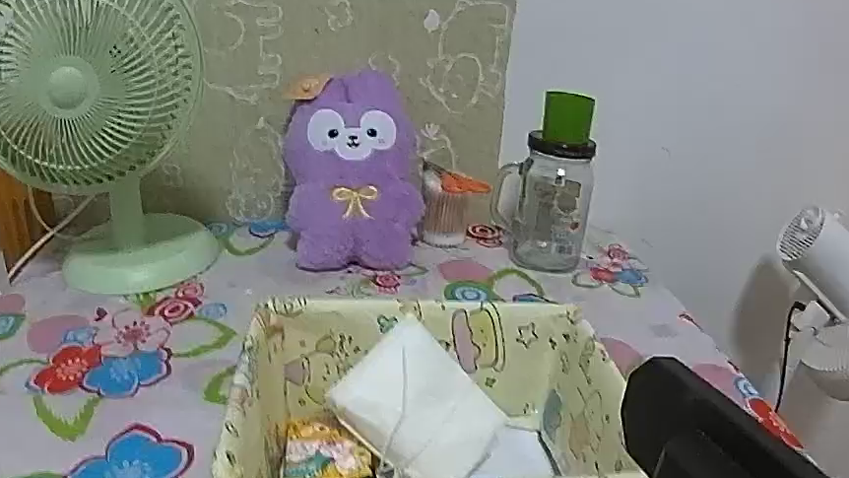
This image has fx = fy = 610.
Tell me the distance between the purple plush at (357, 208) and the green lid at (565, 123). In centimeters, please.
22.5 cm.
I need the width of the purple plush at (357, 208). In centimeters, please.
12.6 cm.
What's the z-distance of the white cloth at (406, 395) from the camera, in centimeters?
32.8 cm.
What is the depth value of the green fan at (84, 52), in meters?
0.391 m.
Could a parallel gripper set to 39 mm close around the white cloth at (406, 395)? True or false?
False.
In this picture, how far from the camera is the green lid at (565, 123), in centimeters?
56.6 cm.
